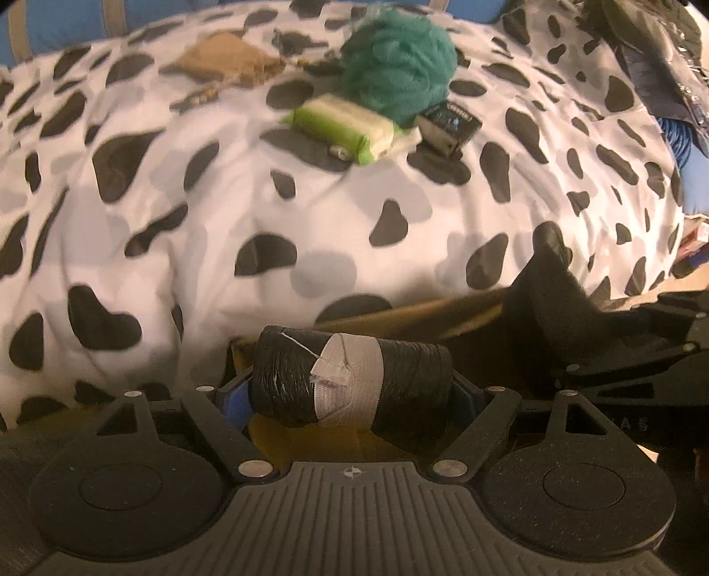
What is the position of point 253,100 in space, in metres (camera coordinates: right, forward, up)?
(-0.101, 0.286, 0.199)

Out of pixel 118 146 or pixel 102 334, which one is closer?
pixel 102 334

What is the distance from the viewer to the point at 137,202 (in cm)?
22.4

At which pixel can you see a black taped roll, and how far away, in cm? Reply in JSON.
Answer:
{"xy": [349, 380], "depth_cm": 11.7}

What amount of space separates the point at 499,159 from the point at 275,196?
0.774 ft

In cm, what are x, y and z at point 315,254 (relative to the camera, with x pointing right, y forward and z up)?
(-2.6, 23.9, 3.0)

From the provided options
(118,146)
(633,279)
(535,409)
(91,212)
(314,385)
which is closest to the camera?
(535,409)

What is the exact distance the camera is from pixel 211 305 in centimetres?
21.8

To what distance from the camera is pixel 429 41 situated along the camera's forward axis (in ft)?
0.76

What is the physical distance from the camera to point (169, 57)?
0.29m

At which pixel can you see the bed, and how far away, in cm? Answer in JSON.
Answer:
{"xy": [177, 221], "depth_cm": 21.6}

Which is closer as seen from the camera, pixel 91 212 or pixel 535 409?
pixel 535 409

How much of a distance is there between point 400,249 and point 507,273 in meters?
0.12

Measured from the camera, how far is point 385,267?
0.26m

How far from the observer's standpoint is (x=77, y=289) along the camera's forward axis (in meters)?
0.19

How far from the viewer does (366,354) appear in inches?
4.89

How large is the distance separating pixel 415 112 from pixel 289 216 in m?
0.17

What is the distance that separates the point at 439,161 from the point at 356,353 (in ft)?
0.77

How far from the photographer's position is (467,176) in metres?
0.28
